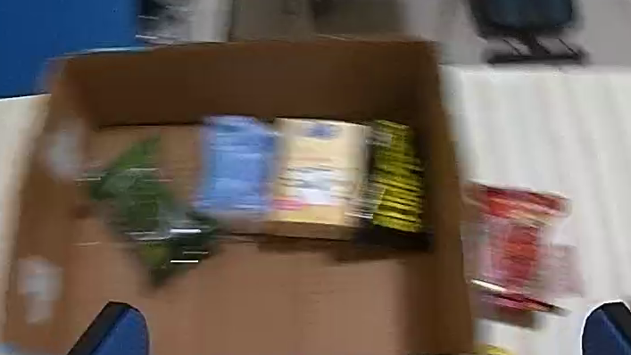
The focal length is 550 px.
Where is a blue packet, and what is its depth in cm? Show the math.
Pixel: (235, 167)
Edge pixels: (201, 164), (274, 173)
Size in pixels = sqrt((274 - 201)^2 + (173 - 164)^2) = 74 px
Actual size ≈ 6.3 cm
Depth = focal length * actual size / size in pixels = 550 * 6.3 / 74 = 46.8 cm
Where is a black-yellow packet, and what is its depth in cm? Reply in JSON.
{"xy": [395, 185], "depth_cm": 44.1}
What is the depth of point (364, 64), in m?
0.450
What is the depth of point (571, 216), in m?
0.484
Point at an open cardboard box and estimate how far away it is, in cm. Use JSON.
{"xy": [235, 327], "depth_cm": 41.7}
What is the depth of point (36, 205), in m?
0.378
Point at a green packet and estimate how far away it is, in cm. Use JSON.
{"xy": [150, 216], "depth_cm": 41.1}
